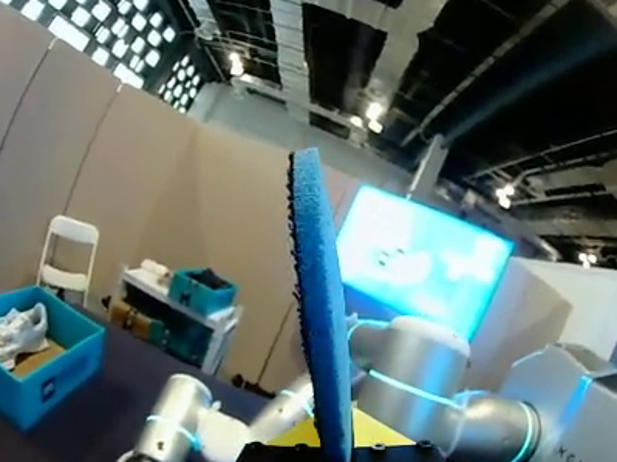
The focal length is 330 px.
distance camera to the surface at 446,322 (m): 1.681
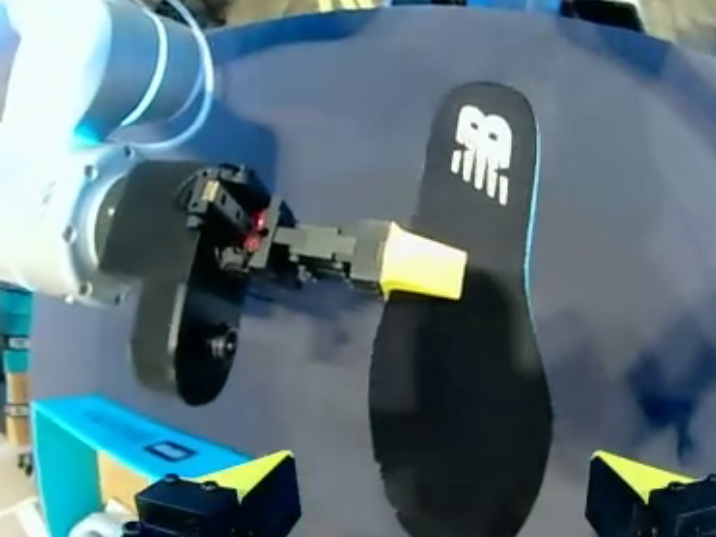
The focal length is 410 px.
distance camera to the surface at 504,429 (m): 0.169
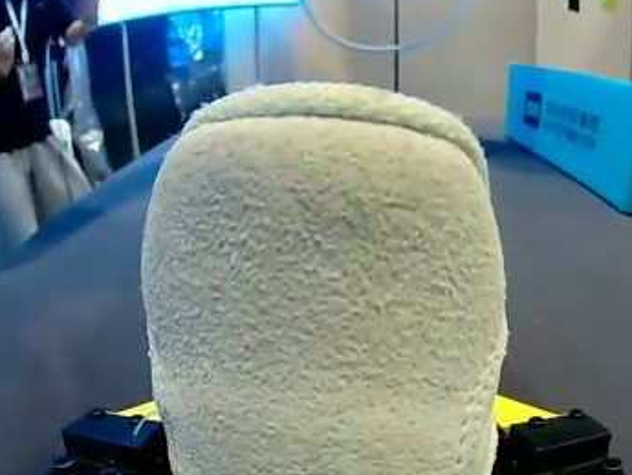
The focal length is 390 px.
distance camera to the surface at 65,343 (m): 0.190
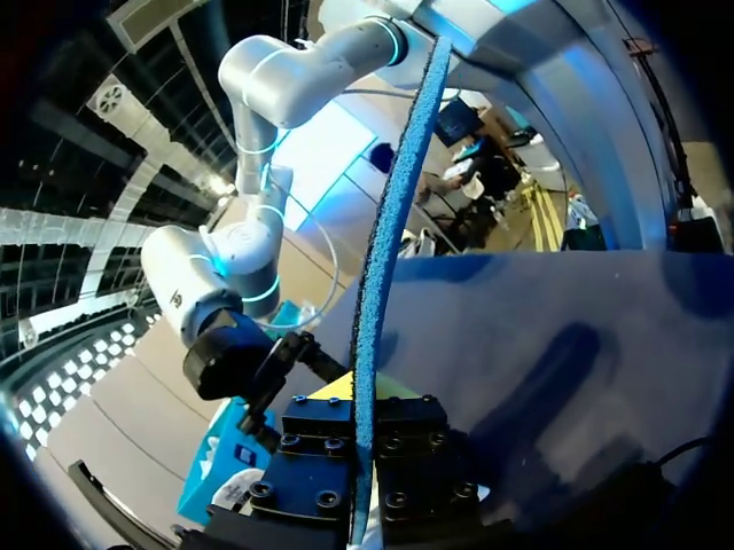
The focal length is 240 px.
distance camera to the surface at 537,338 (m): 0.209
